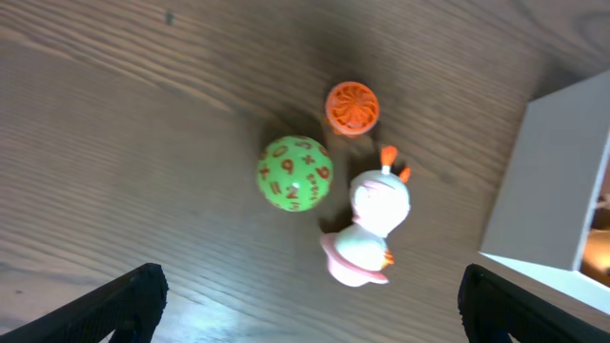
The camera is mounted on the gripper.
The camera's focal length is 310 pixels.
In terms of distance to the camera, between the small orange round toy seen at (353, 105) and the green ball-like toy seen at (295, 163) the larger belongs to the small orange round toy.
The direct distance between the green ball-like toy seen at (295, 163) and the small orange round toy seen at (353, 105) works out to 0.096 m.
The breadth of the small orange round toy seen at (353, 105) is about 0.052 m.
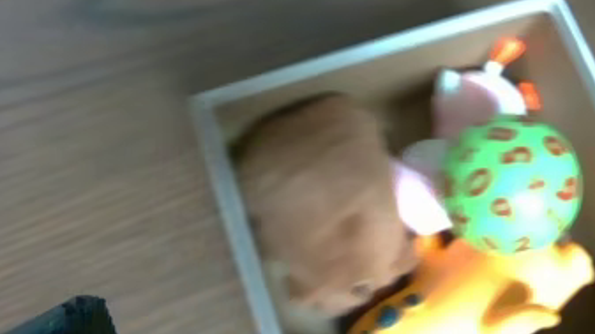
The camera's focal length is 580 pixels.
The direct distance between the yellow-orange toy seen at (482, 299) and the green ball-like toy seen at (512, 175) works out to 0.065 m.
